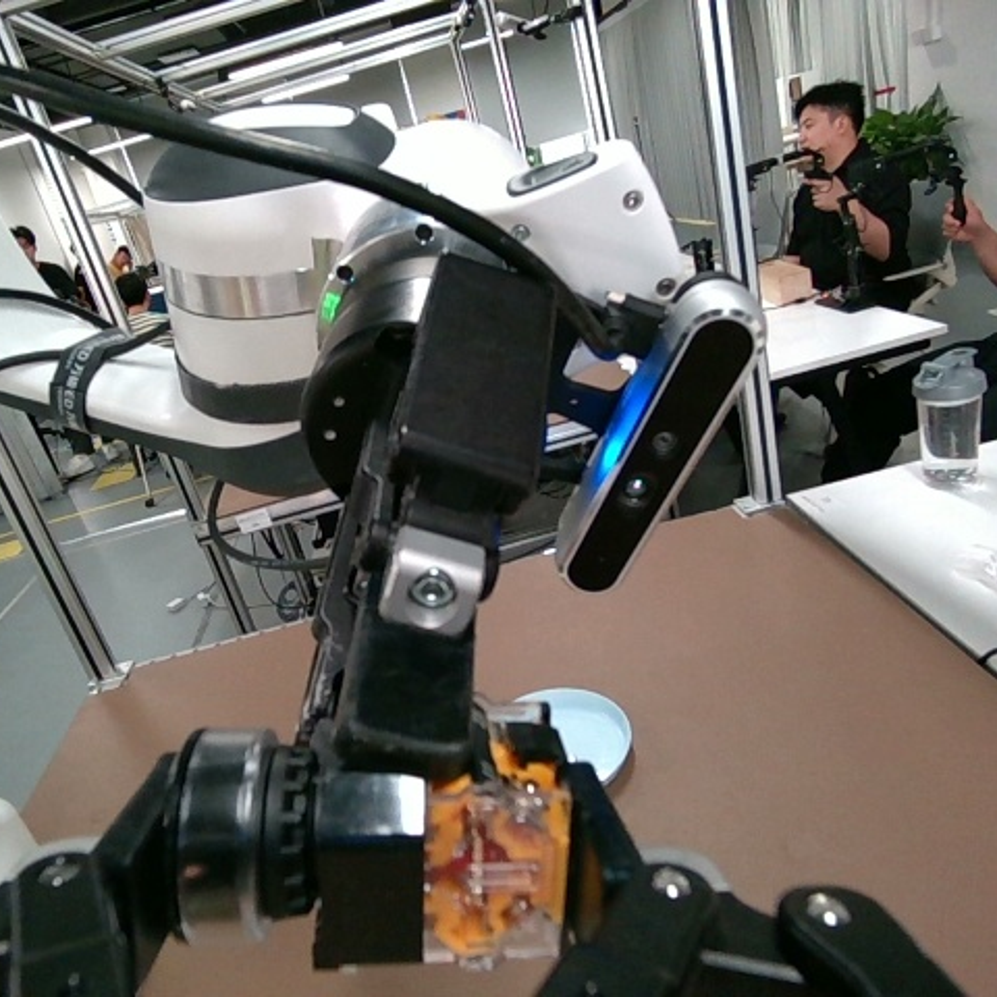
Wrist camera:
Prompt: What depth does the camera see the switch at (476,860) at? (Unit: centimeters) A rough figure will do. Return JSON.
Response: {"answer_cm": 13}

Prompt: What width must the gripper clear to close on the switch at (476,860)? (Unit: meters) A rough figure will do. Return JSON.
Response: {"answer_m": 0.02}

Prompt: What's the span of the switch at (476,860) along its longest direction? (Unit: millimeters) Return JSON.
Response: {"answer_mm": 36}

